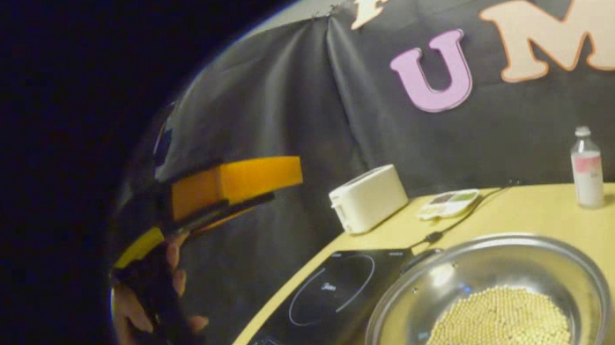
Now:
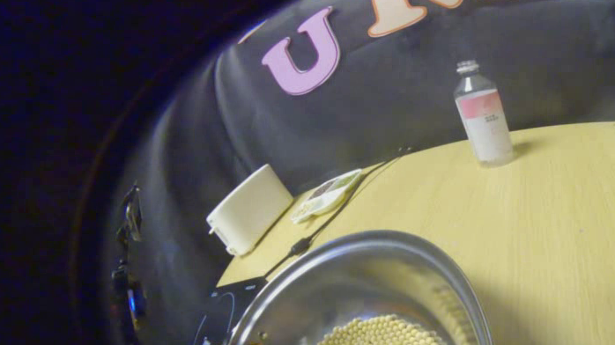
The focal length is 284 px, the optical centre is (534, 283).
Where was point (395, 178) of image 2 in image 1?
[510, 203]
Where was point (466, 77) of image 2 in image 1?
[581, 140]
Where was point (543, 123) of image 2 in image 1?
out of view
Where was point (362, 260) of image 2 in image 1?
[526, 250]
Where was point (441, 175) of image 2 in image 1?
[549, 209]
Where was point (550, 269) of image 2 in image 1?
out of view
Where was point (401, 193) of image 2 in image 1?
[518, 216]
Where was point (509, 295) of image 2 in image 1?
hidden
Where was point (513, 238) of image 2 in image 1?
[602, 258]
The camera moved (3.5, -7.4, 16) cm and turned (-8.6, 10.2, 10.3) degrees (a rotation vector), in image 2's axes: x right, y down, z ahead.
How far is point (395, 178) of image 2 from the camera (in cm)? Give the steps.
Same point in image 1: (510, 203)
Lens distortion: too large to triangulate
Depth by eye ≈ 44.8 cm
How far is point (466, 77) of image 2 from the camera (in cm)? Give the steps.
Same point in image 1: (581, 140)
Lens distortion: too large to triangulate
Depth by eye ≈ 28.2 cm
